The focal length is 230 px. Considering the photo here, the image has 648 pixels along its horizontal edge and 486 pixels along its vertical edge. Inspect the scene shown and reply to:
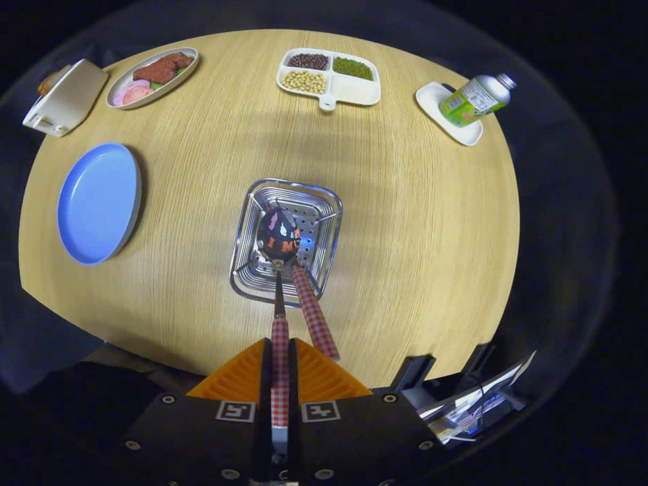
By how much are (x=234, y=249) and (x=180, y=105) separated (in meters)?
0.277

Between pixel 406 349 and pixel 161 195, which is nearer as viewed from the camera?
pixel 161 195

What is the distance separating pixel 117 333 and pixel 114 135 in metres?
0.399

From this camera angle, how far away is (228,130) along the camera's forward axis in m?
0.249

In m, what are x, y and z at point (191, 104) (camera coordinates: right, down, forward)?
(-0.183, -0.244, 0.238)

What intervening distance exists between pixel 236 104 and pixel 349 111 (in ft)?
0.523

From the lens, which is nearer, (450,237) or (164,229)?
(164,229)

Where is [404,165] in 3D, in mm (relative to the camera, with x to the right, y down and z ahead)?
(113, -118, 279)

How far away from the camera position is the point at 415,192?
0.926 ft

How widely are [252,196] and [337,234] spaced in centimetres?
11.3

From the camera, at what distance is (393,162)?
277 millimetres

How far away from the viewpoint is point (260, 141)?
255mm

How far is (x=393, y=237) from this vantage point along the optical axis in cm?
27.9

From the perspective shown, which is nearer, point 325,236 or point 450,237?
point 325,236

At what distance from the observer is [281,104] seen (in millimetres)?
257

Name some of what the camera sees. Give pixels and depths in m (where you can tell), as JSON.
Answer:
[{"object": "small white tray", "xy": [468, 134]}, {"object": "green bottle", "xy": [475, 100]}, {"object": "wooden table", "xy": [423, 233], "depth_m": 0.285}, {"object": "wire cutlery holder", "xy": [314, 240]}, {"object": "oval dish", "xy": [152, 77]}, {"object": "fork", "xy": [280, 338], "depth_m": 0.131}]

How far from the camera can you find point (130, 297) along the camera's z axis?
0.236 metres

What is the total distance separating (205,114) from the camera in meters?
0.243
